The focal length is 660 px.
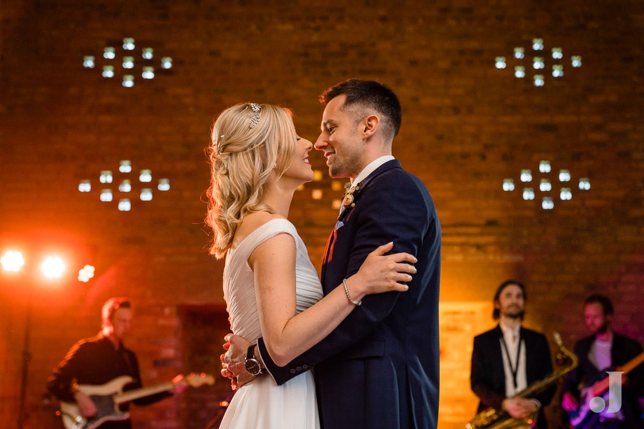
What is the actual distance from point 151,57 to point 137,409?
10.9 feet

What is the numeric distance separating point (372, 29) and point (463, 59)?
0.92 m

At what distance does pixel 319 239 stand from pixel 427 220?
4.08m

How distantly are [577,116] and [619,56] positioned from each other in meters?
0.75

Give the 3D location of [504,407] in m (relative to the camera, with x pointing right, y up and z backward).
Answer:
(1.46, -1.55, -5.31)

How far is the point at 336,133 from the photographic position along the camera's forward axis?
2539mm

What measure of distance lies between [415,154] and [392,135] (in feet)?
12.4

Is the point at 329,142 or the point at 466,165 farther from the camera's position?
the point at 466,165

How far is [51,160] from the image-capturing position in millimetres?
6262

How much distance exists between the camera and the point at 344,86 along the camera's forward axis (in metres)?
2.60

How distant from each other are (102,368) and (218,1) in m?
3.61

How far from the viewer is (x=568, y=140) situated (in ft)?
20.6

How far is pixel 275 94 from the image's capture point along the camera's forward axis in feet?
20.9

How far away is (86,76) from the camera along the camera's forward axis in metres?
6.41

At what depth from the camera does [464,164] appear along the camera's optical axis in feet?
20.5

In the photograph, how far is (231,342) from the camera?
2303 millimetres

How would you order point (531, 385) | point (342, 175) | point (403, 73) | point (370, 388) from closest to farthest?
point (370, 388) → point (342, 175) → point (531, 385) → point (403, 73)

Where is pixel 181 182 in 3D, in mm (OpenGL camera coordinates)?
(-1329, 306, -6254)

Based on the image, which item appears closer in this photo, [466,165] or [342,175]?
[342,175]

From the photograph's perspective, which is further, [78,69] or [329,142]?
[78,69]

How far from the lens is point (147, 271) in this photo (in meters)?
6.07

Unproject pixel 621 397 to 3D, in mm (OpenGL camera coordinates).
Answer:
(2423, -1484, -5367)

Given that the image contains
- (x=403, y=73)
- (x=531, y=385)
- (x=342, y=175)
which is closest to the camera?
(x=342, y=175)
